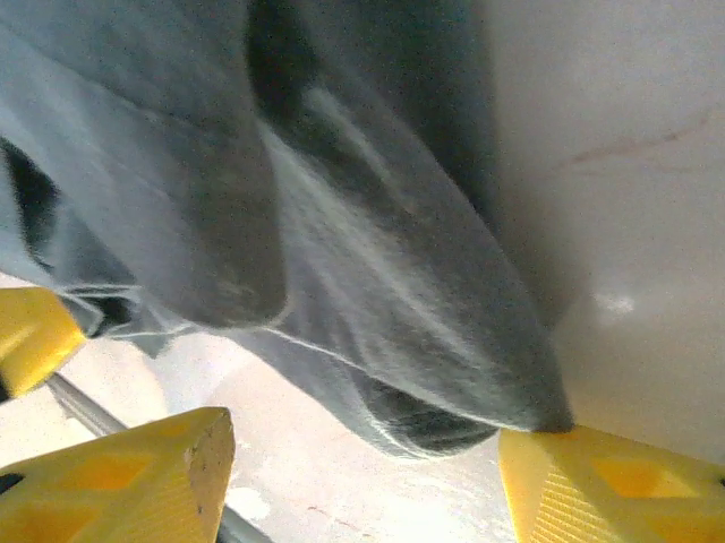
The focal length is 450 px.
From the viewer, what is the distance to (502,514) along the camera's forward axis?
117 mm

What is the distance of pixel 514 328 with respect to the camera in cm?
7.6

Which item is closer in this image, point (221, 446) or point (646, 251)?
point (646, 251)

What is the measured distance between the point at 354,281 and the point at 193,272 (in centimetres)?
2.8

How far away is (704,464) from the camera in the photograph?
6.9 centimetres

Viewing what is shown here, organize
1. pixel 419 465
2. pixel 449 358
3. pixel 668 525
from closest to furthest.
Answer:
pixel 668 525
pixel 449 358
pixel 419 465

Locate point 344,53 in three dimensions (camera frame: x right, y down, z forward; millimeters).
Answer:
(-2, -34, 69)

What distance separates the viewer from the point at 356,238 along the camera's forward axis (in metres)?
0.076

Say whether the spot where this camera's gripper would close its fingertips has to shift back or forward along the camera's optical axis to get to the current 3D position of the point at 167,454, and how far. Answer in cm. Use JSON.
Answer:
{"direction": "back", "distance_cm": 2.4}

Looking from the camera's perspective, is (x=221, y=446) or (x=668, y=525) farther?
(x=221, y=446)

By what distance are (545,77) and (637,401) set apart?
0.058 meters

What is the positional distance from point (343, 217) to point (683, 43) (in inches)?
2.01

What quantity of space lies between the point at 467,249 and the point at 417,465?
84 millimetres

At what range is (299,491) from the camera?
200 millimetres

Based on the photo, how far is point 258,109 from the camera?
70 millimetres

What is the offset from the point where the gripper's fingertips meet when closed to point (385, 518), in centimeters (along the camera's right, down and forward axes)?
(0.8, 5.5, 6.5)

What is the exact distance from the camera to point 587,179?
6.8cm

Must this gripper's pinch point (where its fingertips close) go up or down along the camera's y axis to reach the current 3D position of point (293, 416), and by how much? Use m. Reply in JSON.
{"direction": "down", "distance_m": 0.022}

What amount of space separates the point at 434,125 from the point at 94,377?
0.419m

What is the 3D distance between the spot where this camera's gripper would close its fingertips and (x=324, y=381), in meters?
0.021

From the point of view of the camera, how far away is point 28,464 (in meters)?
0.068

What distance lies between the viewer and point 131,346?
268 millimetres

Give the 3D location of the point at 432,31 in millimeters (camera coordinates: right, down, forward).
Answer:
(11, -38, 70)

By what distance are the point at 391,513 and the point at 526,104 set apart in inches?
5.55

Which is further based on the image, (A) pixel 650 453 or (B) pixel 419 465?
(B) pixel 419 465

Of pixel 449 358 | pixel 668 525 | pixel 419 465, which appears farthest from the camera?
pixel 419 465

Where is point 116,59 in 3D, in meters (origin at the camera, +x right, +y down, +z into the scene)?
(-0.035, -0.030, 0.063)
